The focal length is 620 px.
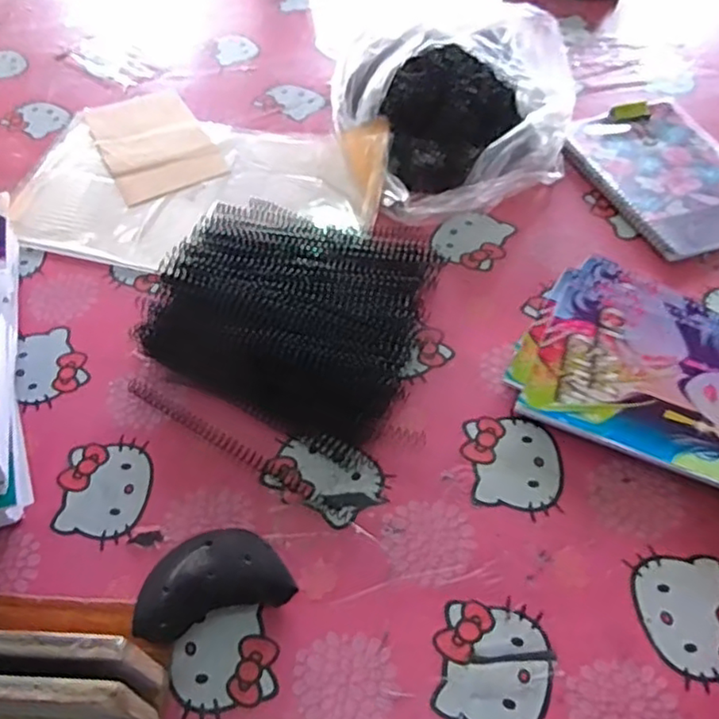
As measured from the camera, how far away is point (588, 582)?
1.482 ft

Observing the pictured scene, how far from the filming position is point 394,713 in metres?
0.40

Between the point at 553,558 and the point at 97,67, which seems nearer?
the point at 553,558

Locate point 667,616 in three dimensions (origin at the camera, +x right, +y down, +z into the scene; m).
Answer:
(0.203, 0.172, 0.441)

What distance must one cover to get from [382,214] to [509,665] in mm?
429

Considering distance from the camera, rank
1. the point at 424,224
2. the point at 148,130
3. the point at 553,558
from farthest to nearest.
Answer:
the point at 148,130 > the point at 424,224 > the point at 553,558

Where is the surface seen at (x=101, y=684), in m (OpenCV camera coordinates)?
(-0.127, 0.160, 0.290)

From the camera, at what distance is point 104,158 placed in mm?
699

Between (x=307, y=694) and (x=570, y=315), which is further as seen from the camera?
(x=570, y=315)

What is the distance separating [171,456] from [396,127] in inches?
17.37

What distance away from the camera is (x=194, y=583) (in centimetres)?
40.0

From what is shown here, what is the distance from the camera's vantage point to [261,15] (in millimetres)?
919

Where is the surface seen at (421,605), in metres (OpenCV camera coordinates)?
(0.041, 0.170, 0.435)

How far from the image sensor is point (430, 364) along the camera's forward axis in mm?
555

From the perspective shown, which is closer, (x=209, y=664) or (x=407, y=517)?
(x=209, y=664)

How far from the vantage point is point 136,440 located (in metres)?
0.49

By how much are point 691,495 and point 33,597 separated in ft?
1.59

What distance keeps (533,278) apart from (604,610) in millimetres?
303

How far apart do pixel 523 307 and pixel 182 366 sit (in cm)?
31.6

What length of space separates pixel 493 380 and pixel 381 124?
324 mm

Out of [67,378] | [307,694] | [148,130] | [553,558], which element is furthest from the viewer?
[148,130]

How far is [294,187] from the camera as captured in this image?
2.244 ft

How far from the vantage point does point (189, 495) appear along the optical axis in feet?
1.54
